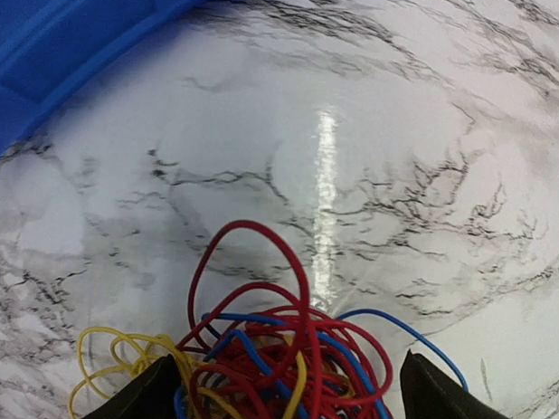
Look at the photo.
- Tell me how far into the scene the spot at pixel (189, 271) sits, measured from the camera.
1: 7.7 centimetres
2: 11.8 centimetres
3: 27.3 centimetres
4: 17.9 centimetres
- 2: 11.8 centimetres
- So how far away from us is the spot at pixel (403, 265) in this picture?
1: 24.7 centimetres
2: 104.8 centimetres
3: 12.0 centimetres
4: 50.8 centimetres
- 3: 12.0 centimetres
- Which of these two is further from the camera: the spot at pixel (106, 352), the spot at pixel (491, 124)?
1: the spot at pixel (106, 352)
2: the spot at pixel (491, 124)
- 2: the spot at pixel (491, 124)
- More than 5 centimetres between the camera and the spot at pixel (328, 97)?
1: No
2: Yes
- 2: Yes
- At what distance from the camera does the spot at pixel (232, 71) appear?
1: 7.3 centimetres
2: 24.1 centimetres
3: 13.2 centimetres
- 3: 13.2 centimetres
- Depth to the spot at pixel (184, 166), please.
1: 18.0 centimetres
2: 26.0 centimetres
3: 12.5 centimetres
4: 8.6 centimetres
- 3: 12.5 centimetres
